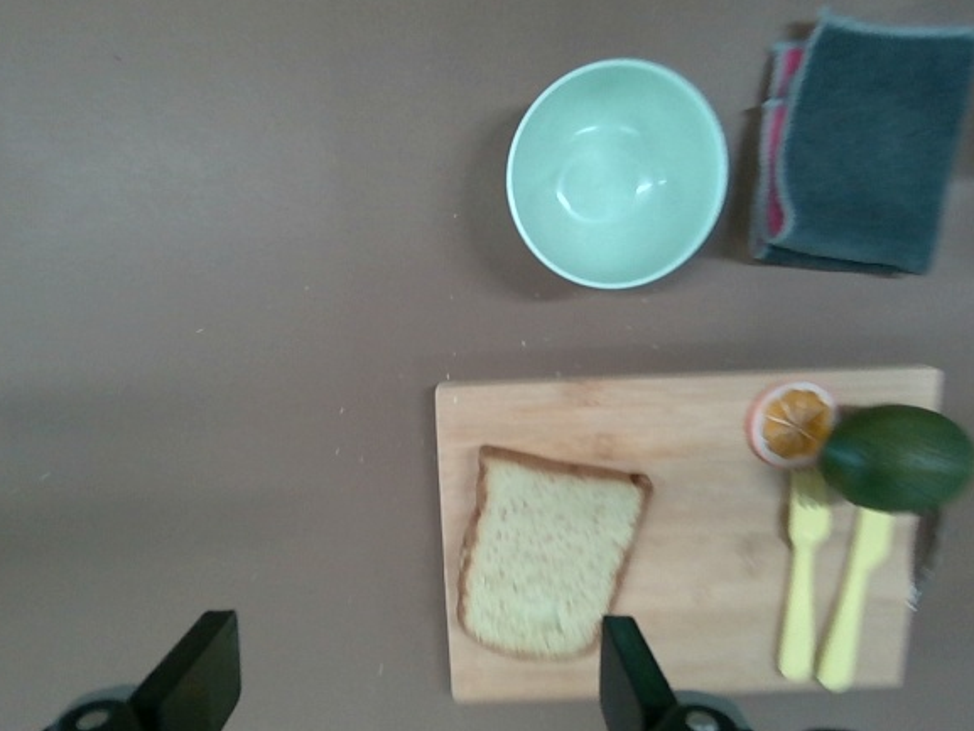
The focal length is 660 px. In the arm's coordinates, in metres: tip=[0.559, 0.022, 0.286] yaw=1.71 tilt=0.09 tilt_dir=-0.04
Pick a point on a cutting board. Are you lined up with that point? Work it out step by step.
Cutting board: at (706, 571)
Going straight down, the gripper lands at: (454, 401)
Offset right in the picture ≈ 0.175 m
Offset up in the picture ≈ -0.126 m
Picture right, in the arm's axes = (cos(yaw), sin(yaw)) = (cos(1.71), sin(1.71)) = (-0.139, 0.990)
Picture up, in the arm's axes = (-sin(yaw), cos(yaw)) = (-0.990, -0.139)
Move = offset right × picture right + offset up × picture up = 0.175 × (-0.139, 0.990) + (-0.126) × (-0.990, -0.139) = (0.100, 0.191) m
Target = tip + move = (0.559, 0.022) + (0.100, 0.191) = (0.659, 0.213) m
Distance to move = √(0.100² + 0.191²) = 0.216 m
Lined up (within 0.02 m)? 0.216 ≥ 0.02, so no
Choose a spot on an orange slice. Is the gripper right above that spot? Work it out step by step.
Orange slice: at (792, 417)
Going straight down, the gripper lands at: (454, 401)
Offset right in the picture ≈ 0.221 m
Offset up in the picture ≈ -0.012 m
Picture right, in the arm's axes = (cos(yaw), sin(yaw)) = (cos(1.71), sin(1.71)) = (-0.139, 0.990)
Picture up, in the arm's axes = (-sin(yaw), cos(yaw)) = (-0.990, -0.139)
Move = offset right × picture right + offset up × picture up = 0.221 × (-0.139, 0.990) + (-0.012) × (-0.990, -0.139) = (-0.019, 0.220) m
Target = tip + move = (0.559, 0.022) + (-0.019, 0.220) = (0.540, 0.242) m
Distance to move = √((-0.019)² + 0.220²) = 0.221 m
Lined up (within 0.02 m)? 0.221 ≥ 0.02, so no
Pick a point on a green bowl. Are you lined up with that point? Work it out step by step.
Green bowl: at (616, 174)
Going straight down, the gripper lands at: (454, 401)
Offset right in the picture ≈ 0.100 m
Offset up in the picture ≈ 0.140 m
Picture right, in the arm's axes = (cos(yaw), sin(yaw)) = (cos(1.71), sin(1.71)) = (-0.139, 0.990)
Picture up, in the arm's axes = (-sin(yaw), cos(yaw)) = (-0.990, -0.139)
Move = offset right × picture right + offset up × picture up = 0.100 × (-0.139, 0.990) + 0.140 × (-0.990, -0.139) = (-0.152, 0.080) m
Target = tip + move = (0.559, 0.022) + (-0.152, 0.080) = (0.407, 0.102) m
Distance to move = √((-0.152)² + 0.080²) = 0.172 m
Lined up (within 0.02 m)? 0.172 ≥ 0.02, so no
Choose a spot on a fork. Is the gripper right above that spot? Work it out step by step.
Fork: at (811, 515)
Going straight down, the gripper lands at: (454, 401)
Offset right in the picture ≈ 0.240 m
Offset up in the picture ≈ -0.080 m
Picture right, in the arm's axes = (cos(yaw), sin(yaw)) = (cos(1.71), sin(1.71)) = (-0.139, 0.990)
Picture up, in the arm's axes = (-sin(yaw), cos(yaw)) = (-0.990, -0.139)
Move = offset right × picture right + offset up × picture up = 0.240 × (-0.139, 0.990) + (-0.080) × (-0.990, -0.139) = (0.046, 0.249) m
Target = tip + move = (0.559, 0.022) + (0.046, 0.249) = (0.605, 0.271) m
Distance to move = √(0.046² + 0.249²) = 0.253 m
Lined up (within 0.02 m)? 0.253 ≥ 0.02, so no
